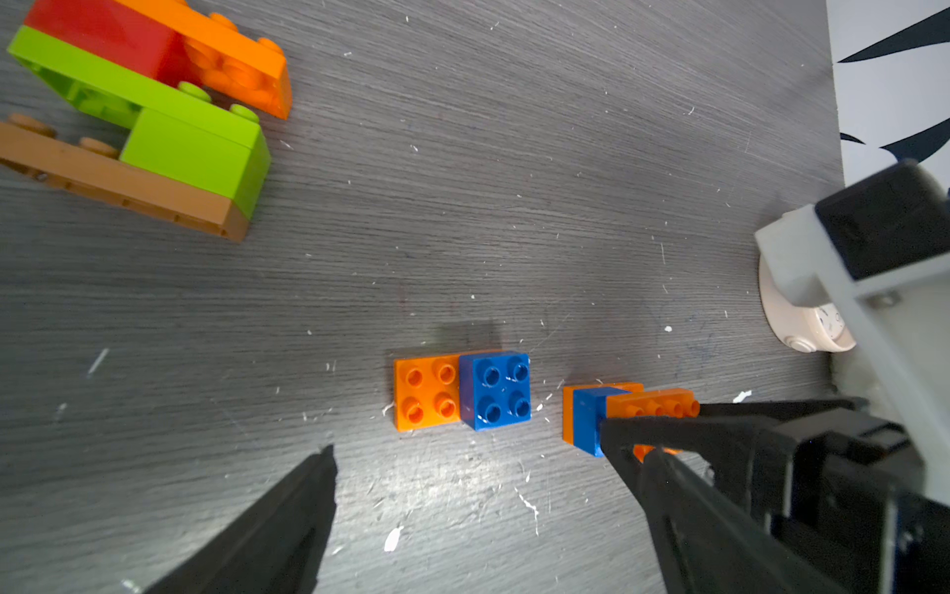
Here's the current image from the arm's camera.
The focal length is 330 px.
Question: Looking at the image, does the orange brick at (427, 378) sit to the right of the end effector?
Answer: no

Question: How far are the gripper fingertips from the blue brick at (493, 374)? (in millimetres) Digits only.
Answer: 66

Question: Along the direction of approach, how far does the orange brick at (427, 378) lie ahead of the tips? (in millimetres) Digits only.
Answer: 66

